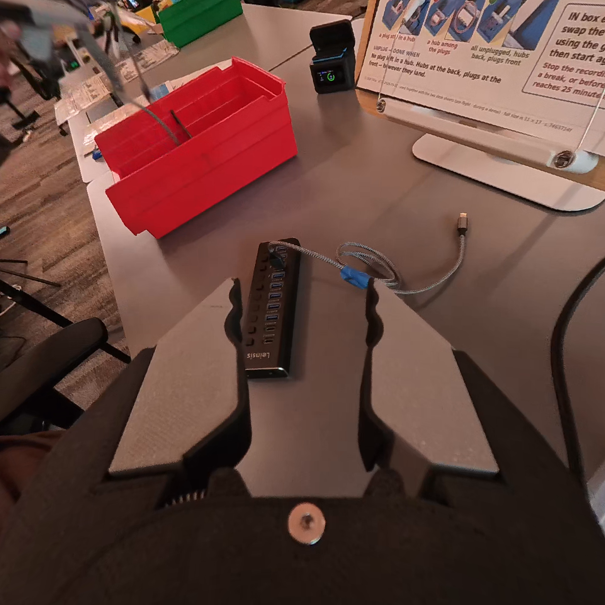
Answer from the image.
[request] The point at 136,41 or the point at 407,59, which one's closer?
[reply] the point at 407,59
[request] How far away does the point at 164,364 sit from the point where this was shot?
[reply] 8.6 cm
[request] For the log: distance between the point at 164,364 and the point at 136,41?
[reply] 182.2 cm
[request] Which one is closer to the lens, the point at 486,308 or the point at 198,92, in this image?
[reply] the point at 486,308
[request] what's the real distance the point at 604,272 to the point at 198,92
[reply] 63.2 cm
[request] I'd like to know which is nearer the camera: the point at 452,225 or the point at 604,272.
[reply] the point at 604,272
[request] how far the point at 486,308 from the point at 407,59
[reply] 26.5 cm
